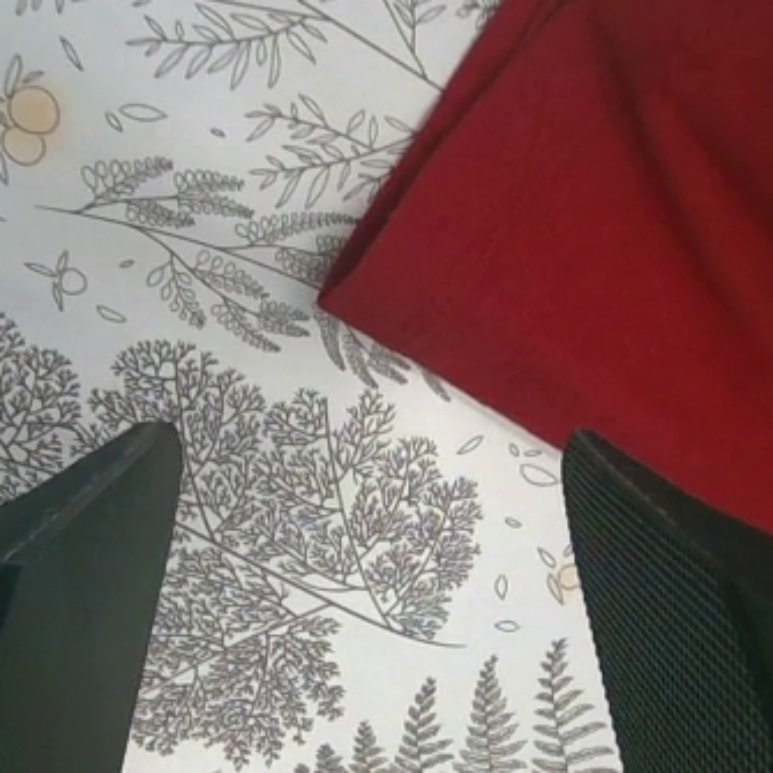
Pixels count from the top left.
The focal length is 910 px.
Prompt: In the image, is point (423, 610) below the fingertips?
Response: Yes

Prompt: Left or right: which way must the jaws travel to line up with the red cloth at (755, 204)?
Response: Right

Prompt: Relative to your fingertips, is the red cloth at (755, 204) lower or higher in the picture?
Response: Higher

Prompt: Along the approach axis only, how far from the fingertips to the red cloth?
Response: 3.4 in

